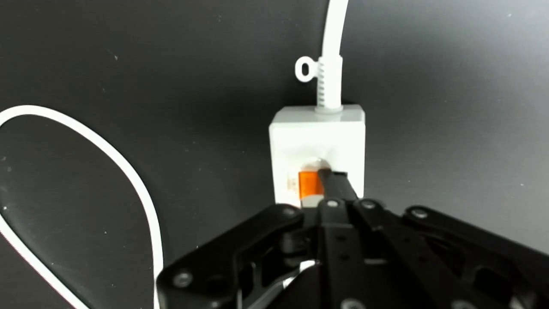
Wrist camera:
Could you estimate how far the table at (206, 77) is from the camera? [cm] No need to be exact. 20
For this image, is the orange button at (310, 184) less than 8.8 cm away from the camera? (Y/N) N
How far does the spot at pixel (471, 37) sit from the table at (206, 77)? [cm] No need to be exact. 15
Does the spot at pixel (330, 212) fall at a range of less than 6 cm from the camera? (Y/N) N
depth from camera for the spot at pixel (458, 22)
[cm] No need to be exact. 16
the depth at the spot at pixel (61, 261)? [cm] No need to be exact. 30
How far is the spot at pixel (318, 280) located from the orange button at (310, 184)? [cm] No need to be exact. 9
Please report the distance between the lens and the spot at pixel (517, 17). [cm] No need to be exact. 16
